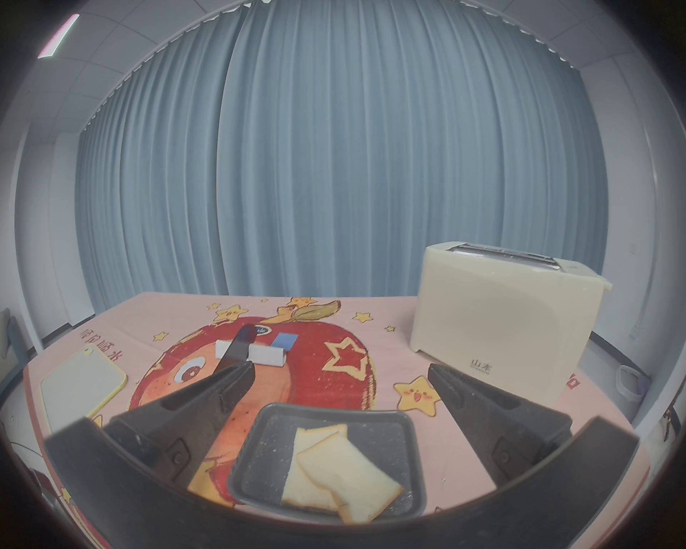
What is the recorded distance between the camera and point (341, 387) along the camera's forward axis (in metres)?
0.208

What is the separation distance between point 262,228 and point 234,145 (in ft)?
1.658

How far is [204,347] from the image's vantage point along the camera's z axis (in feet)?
0.881

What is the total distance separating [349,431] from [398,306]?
30.2 cm

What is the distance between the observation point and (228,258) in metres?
0.944

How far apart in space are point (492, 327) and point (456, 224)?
0.887 meters

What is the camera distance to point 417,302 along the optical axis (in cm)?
25.2

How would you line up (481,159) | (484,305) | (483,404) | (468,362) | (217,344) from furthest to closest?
(481,159), (217,344), (468,362), (484,305), (483,404)

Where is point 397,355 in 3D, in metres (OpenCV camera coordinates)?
(0.082, 0.122, 0.259)

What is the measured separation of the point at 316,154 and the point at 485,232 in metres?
0.992

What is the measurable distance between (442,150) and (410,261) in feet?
1.993

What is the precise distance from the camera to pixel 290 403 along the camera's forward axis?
6.76 inches

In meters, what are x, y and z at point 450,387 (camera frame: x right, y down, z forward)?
(0.052, 0.055, 0.074)

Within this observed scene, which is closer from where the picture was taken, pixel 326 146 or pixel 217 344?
pixel 217 344

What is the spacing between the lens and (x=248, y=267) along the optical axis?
3.271 feet

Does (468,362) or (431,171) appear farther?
(431,171)

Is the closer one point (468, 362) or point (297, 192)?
point (468, 362)

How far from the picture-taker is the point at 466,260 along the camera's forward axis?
185 millimetres

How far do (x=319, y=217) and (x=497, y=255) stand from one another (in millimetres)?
821

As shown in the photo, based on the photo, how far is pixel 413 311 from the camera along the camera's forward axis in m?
0.387

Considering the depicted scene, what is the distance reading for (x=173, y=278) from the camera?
3.499 ft

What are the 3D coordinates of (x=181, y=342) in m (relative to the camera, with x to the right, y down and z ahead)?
(-0.306, 0.129, 0.272)

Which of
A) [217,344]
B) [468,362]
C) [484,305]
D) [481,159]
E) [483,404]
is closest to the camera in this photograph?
[483,404]
